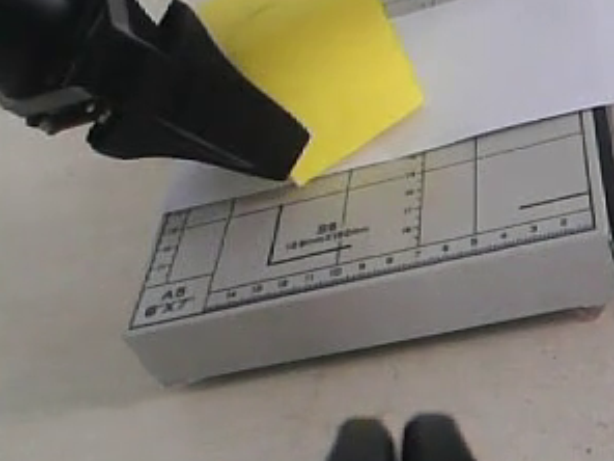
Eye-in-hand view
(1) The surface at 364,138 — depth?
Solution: Maybe 0.387 m.
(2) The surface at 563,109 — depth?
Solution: Maybe 0.361 m.
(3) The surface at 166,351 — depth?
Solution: Maybe 0.383 m.
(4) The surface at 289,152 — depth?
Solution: Maybe 0.378 m.
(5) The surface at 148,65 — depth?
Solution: Maybe 0.339 m.
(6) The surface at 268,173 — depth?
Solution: Maybe 0.382 m.
